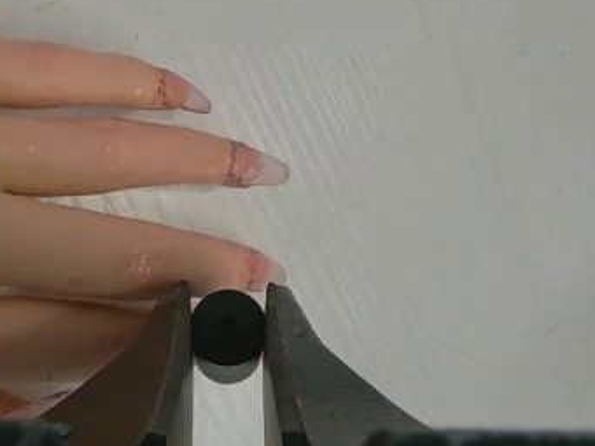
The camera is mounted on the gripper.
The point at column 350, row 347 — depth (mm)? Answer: 210mm
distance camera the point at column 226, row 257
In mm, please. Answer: 166mm
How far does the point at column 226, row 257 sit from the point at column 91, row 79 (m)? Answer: 0.053m
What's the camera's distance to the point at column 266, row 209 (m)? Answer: 0.192m
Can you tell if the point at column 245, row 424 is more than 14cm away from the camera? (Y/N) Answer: Y
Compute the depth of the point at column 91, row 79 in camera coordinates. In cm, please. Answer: 13.9cm
